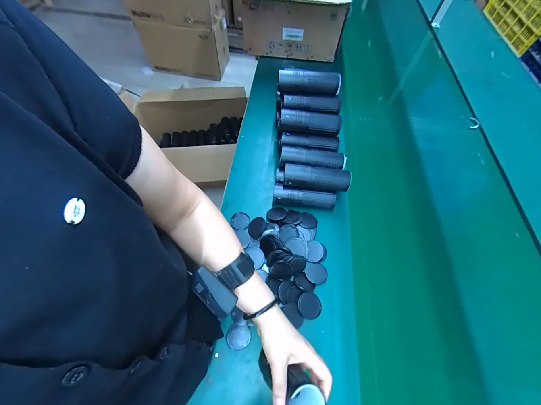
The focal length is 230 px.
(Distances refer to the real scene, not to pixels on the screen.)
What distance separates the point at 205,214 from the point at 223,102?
123.7cm

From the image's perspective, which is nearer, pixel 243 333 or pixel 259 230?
pixel 243 333

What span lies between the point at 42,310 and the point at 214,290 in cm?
18.8

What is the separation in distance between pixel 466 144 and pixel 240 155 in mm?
829

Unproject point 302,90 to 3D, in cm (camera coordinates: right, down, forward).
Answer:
(9.3, -31.9, 65.9)

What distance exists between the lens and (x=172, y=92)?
1.417 metres

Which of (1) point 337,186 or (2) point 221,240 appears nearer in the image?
(2) point 221,240

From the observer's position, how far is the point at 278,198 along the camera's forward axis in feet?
1.960

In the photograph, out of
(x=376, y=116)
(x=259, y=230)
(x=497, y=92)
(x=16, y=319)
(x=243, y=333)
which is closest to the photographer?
(x=16, y=319)

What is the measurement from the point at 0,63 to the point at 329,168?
540 mm

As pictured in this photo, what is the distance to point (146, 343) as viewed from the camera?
200mm

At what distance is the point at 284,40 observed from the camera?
0.940 meters

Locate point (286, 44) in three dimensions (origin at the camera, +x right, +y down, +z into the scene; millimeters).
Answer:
(65, -650, 950)

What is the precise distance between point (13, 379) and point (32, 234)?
0.077 metres

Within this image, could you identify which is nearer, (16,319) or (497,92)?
(16,319)

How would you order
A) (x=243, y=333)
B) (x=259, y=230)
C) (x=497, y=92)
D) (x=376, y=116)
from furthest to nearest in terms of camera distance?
(x=497, y=92)
(x=376, y=116)
(x=259, y=230)
(x=243, y=333)

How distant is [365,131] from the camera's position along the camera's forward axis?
820 millimetres

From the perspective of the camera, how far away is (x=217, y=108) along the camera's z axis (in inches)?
56.25

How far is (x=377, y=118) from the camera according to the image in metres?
0.831

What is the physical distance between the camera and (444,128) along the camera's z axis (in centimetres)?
89.2

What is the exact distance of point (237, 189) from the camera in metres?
0.649

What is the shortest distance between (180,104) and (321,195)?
4.053ft

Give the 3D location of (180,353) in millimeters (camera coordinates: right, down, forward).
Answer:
(-101, 170, 260)
